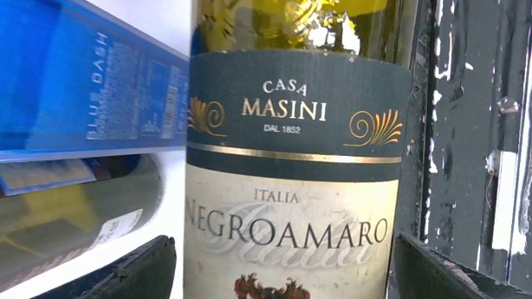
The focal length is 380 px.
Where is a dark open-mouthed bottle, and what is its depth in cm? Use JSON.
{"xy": [299, 94], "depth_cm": 9.4}
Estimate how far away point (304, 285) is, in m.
0.10
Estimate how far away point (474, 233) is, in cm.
27.0
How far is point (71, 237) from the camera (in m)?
0.19
